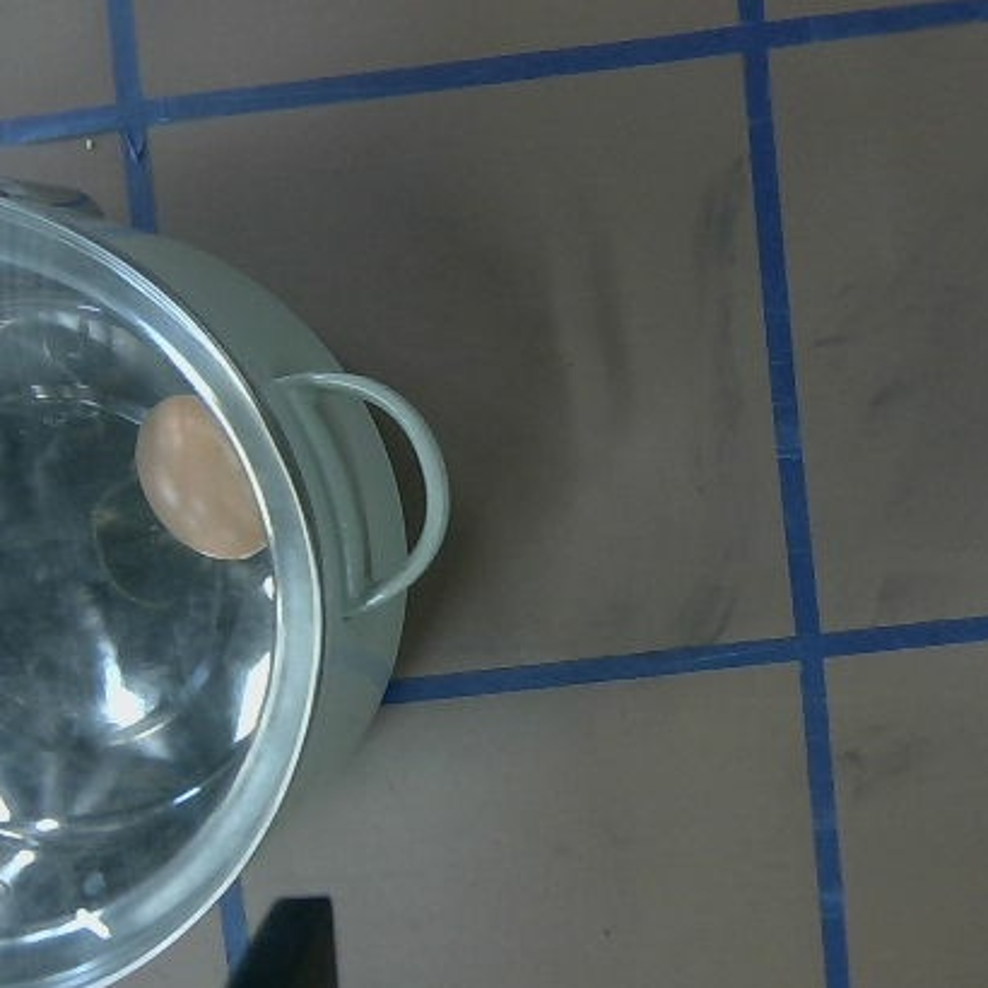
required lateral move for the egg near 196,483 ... left
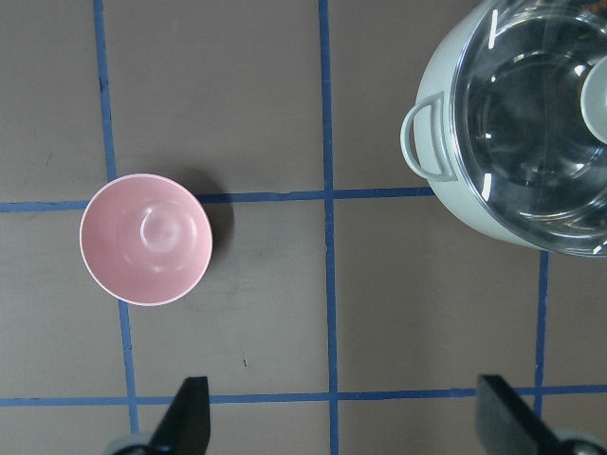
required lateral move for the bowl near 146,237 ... left
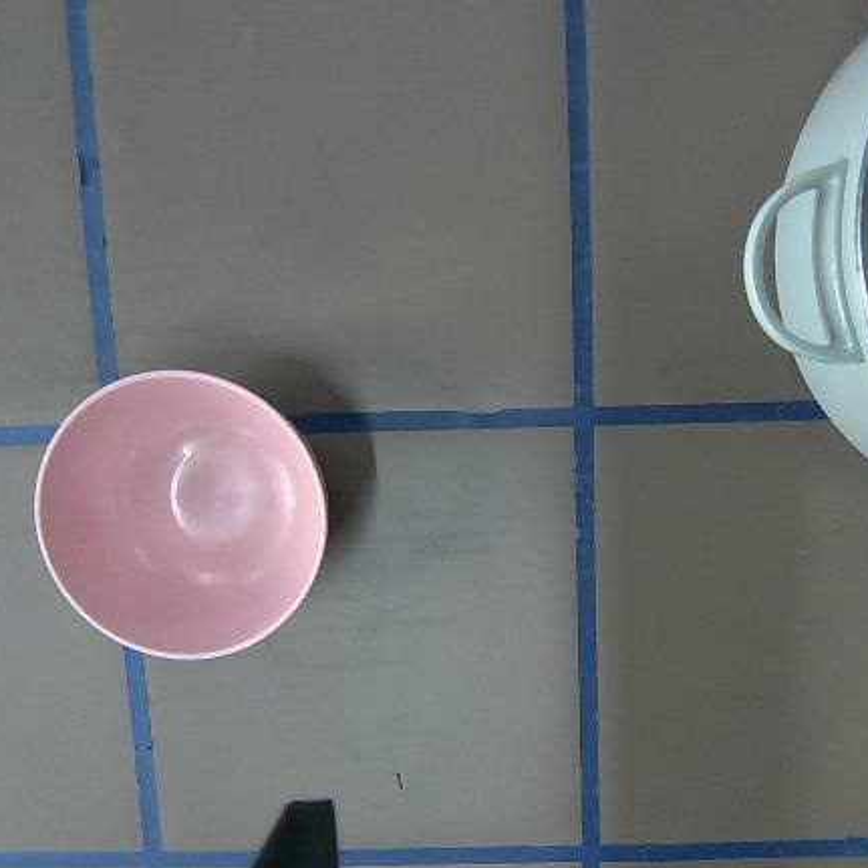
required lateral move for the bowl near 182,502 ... left
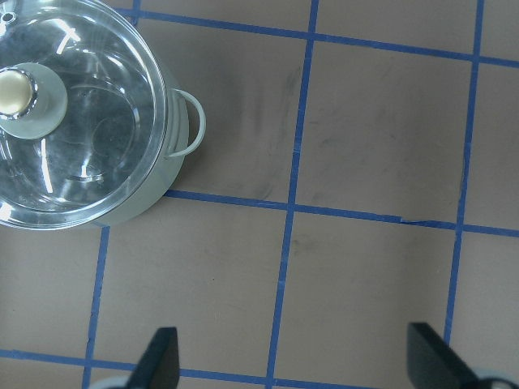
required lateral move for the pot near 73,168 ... left
